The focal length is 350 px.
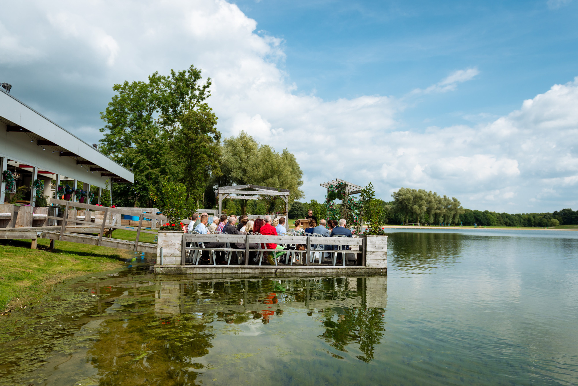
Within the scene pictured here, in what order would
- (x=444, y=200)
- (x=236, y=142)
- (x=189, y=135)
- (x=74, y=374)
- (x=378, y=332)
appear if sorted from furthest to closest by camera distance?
(x=444, y=200)
(x=236, y=142)
(x=189, y=135)
(x=378, y=332)
(x=74, y=374)

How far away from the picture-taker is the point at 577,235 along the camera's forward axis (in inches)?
2099

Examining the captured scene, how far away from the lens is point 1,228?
33.8ft

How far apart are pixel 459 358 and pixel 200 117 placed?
31.9 meters

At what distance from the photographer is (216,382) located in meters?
3.68

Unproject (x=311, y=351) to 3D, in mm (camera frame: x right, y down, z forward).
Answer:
(296, 2092, 4660)

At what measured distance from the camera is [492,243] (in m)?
30.3

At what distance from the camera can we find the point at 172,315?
5.93 metres

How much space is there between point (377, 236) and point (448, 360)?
6.61 m

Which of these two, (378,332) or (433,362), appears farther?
(378,332)

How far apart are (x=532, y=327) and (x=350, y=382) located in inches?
178

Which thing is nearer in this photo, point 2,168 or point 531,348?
point 531,348

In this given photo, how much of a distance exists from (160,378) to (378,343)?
9.79 feet

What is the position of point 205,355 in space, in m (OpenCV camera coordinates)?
(-1.03, 2.01, 4.36)

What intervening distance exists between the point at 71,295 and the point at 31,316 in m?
1.49

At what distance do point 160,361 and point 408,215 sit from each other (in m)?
70.8

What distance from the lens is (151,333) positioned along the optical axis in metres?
5.00

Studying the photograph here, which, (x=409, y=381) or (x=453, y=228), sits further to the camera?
(x=453, y=228)

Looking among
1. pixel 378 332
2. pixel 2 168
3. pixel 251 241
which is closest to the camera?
pixel 378 332

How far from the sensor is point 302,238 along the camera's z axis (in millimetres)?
10680

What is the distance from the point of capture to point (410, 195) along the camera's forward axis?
2699 inches

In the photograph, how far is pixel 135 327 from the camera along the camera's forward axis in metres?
5.21

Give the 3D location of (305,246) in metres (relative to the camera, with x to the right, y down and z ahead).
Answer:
(0.52, 1.68, 11.18)
